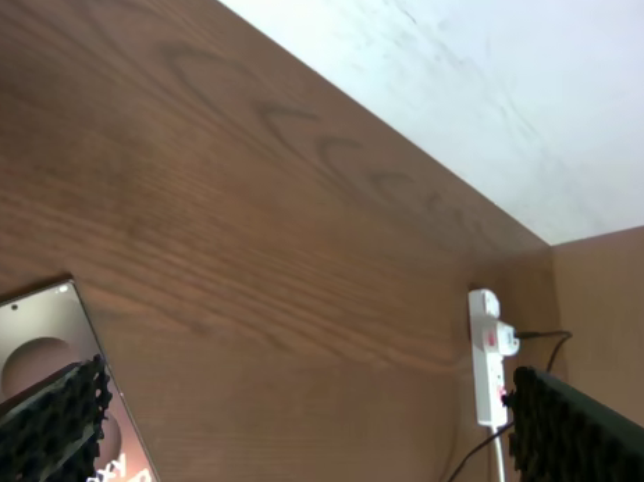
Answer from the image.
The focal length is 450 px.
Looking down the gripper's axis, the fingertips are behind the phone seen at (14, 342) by 15.7 centimeters.
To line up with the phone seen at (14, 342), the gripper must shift left.
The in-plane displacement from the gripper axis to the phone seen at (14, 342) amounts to 19.6 centimeters to the left and 11.9 centimeters down.
